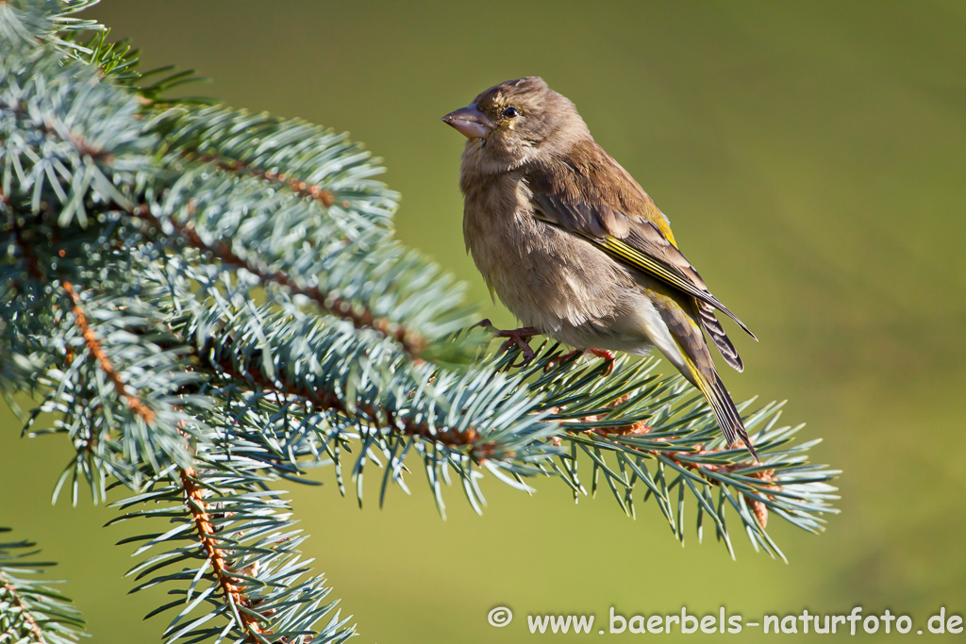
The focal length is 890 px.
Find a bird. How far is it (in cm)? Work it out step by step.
Location: (581, 241)
Edges: (466, 108), (756, 458)
Size in the image = √((756 − 466)² + (458 − 108)²) = 455 px
Actual size ≈ 14.0 cm
Distance from the camera = focal length × actual size ÷ size in the image = 890 × 14.0 ÷ 455 = 27.4 cm
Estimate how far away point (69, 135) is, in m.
0.129
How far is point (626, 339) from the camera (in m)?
0.264
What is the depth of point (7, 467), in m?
0.380
